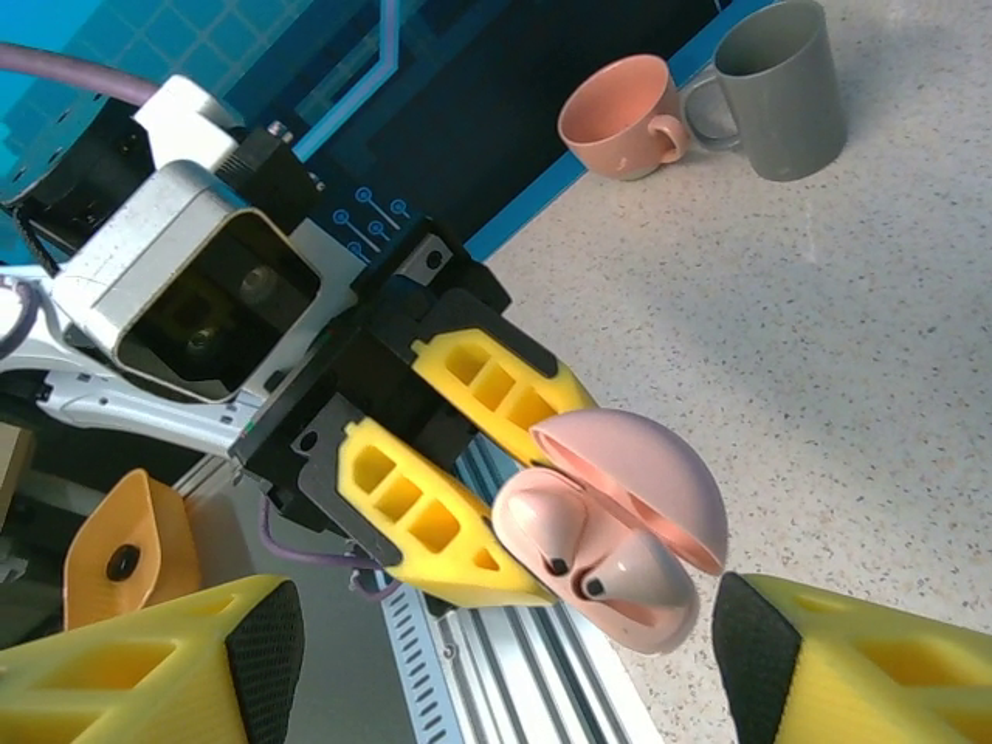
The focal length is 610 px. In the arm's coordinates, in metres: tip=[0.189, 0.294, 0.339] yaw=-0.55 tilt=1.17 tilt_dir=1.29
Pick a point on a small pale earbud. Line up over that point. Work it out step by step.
Small pale earbud: pixel (642, 572)
Where the gripper would land: (616, 652)
Gap right in the image ≈ 0.011 m
Gap up in the image ≈ 0.011 m
Image right, in the arm's axes = (cos(yaw), sin(yaw)) = (cos(-0.55), sin(-0.55)) = (0.853, -0.523)
Image up, in the arm's axes = (-sin(yaw), cos(yaw)) = (0.523, 0.853)
Move = gap right · image right + gap up · image up = 0.011 · (0.853, -0.523) + 0.011 · (0.523, 0.853) = (0.015, 0.004) m
Goal = tip + move = (0.189, 0.294) + (0.015, 0.004) = (0.204, 0.298) m
Distance to move = √(0.015² + 0.004²) = 0.016 m
Lined up already (within 0.02 m)? 0.016 < 0.02, so yes
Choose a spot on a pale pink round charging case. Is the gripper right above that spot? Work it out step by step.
Pale pink round charging case: pixel (625, 479)
Where the gripper would land: (616, 652)
Gap right in the image ≈ 0.014 m
Gap up in the image ≈ 0.025 m
Image right, in the arm's axes = (cos(yaw), sin(yaw)) = (cos(-0.55), sin(-0.55)) = (0.853, -0.523)
Image up, in the arm's axes = (-sin(yaw), cos(yaw)) = (0.523, 0.853)
Move = gap right · image right + gap up · image up = 0.014 · (0.853, -0.523) + 0.025 · (0.523, 0.853) = (0.025, 0.014) m
Goal = tip + move = (0.189, 0.294) + (0.025, 0.014) = (0.214, 0.308) m
Distance to move = √(0.025² + 0.014²) = 0.029 m
Lined up (within 0.02 m)? 0.029 ≥ 0.02, so no
